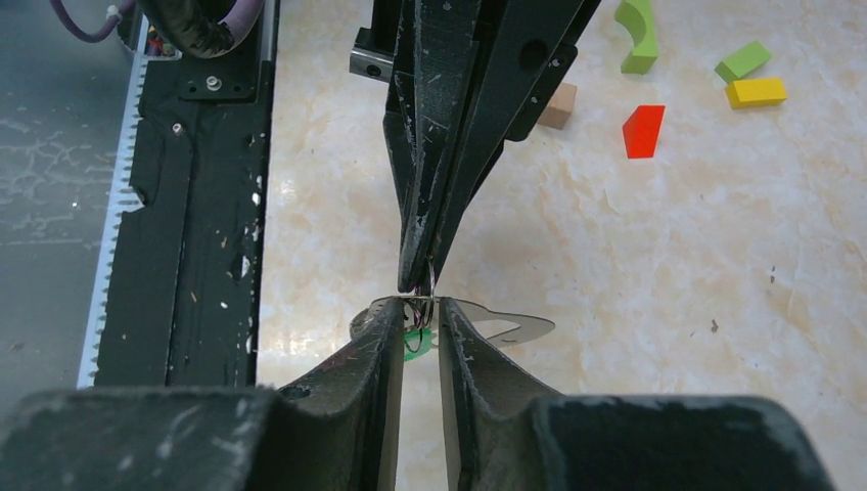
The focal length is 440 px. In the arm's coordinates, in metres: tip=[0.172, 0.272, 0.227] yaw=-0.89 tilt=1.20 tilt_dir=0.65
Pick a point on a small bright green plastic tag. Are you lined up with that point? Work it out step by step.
Small bright green plastic tag: pixel (414, 341)
Spot straight below the gripper: (421, 310)
Gap right in the image ≈ -0.002 m
Gap up in the image ≈ -0.010 m
Image right, in the arm's axes = (cos(yaw), sin(yaw)) = (cos(-0.89), sin(-0.89)) = (0.629, -0.777)
Image up, in the arm's axes = (-sin(yaw), cos(yaw)) = (0.777, 0.629)
Move = gap right · image right + gap up · image up = -0.002 · (0.629, -0.777) + (-0.010) · (0.777, 0.629) = (-0.009, -0.005) m
Target = tip + move = (0.172, 0.272) + (-0.009, -0.005) = (0.163, 0.267) m
Length of the move = √((-0.009)² + (-0.005)²) = 0.010 m
Lined up (within 0.02 m)? 0.010 < 0.02, so yes
